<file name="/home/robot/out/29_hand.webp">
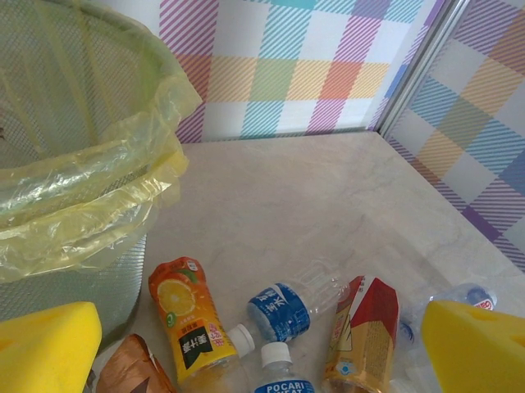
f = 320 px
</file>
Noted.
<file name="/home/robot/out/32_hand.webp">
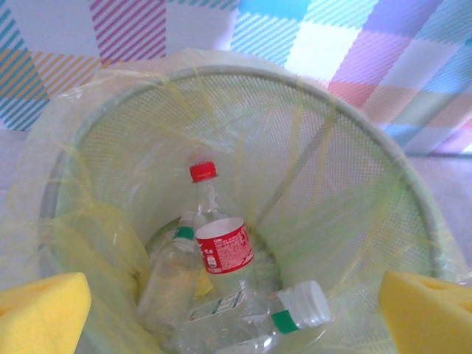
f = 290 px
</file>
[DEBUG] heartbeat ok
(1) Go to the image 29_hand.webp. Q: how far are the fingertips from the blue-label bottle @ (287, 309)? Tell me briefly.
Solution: The fingertips are 279 mm from the blue-label bottle @ (287, 309).
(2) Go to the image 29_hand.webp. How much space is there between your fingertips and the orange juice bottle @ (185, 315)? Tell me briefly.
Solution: Distance is 261 mm.
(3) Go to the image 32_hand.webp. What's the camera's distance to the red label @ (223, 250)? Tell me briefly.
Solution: 326 mm, roughly.
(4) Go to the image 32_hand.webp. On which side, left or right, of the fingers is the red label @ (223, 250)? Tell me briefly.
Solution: Should be left.
